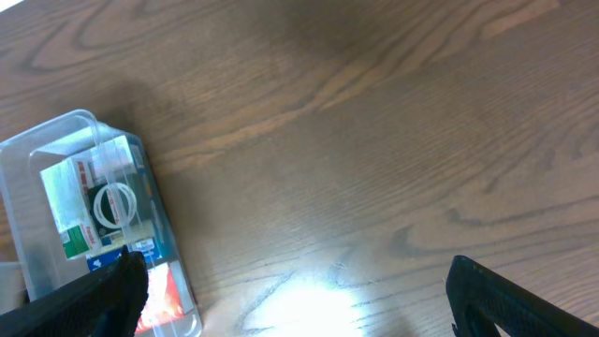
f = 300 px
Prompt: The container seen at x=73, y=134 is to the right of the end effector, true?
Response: No.

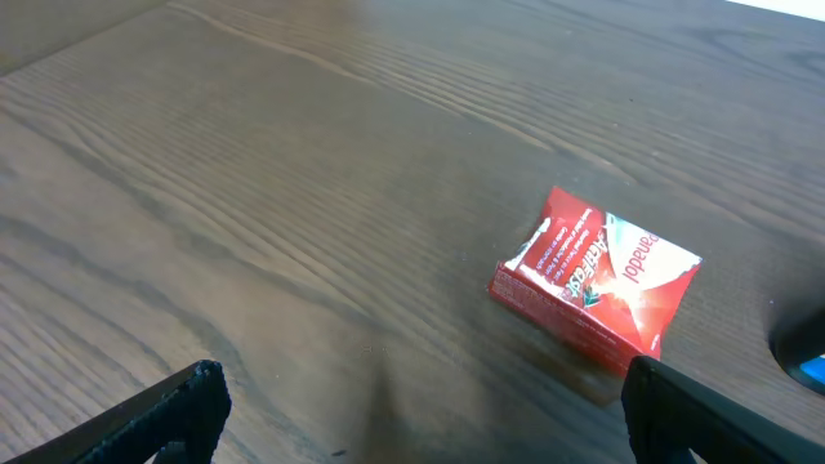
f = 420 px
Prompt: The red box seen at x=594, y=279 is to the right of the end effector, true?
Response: Yes.

